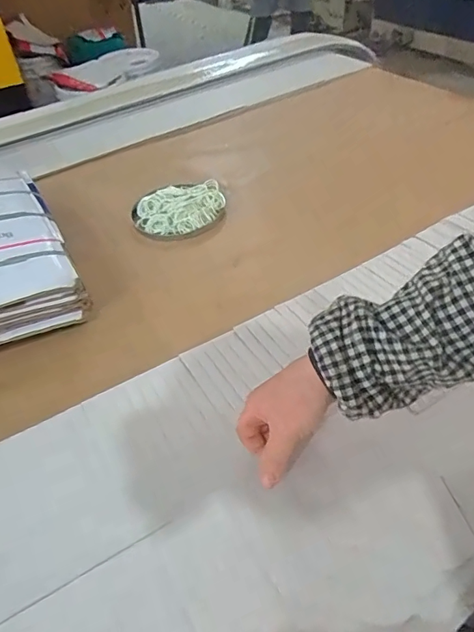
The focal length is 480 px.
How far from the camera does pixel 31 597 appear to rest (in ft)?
1.353

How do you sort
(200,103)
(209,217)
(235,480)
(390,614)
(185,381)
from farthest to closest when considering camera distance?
(200,103) → (209,217) → (185,381) → (235,480) → (390,614)

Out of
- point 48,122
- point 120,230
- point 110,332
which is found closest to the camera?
point 110,332

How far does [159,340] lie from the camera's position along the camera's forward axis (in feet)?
2.315

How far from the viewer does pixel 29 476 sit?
0.497m

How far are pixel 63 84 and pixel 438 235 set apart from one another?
157.6 cm

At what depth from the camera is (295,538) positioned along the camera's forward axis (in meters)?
0.418

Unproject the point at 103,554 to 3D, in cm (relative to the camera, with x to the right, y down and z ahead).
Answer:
(-11.4, 20.4, 42.9)

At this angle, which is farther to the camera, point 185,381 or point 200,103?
point 200,103

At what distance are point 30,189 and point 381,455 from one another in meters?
0.674

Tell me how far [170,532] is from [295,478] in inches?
4.73

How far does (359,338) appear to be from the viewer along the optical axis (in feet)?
1.245

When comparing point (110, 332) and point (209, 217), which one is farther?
point (209, 217)

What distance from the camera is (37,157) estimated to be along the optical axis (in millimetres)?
1075

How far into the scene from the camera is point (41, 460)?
50.8 centimetres

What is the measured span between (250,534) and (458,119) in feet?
3.440

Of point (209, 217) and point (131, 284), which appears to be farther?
point (209, 217)

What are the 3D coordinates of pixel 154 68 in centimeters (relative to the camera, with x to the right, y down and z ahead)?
(-35.4, -106.8, 198.7)

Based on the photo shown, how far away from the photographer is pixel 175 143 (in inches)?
39.99

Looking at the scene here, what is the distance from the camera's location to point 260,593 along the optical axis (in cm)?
39.0

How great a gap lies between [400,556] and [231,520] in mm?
142

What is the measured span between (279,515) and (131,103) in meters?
1.038

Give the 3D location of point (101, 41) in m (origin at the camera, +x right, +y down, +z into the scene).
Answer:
(-0.573, -1.164, 1.957)
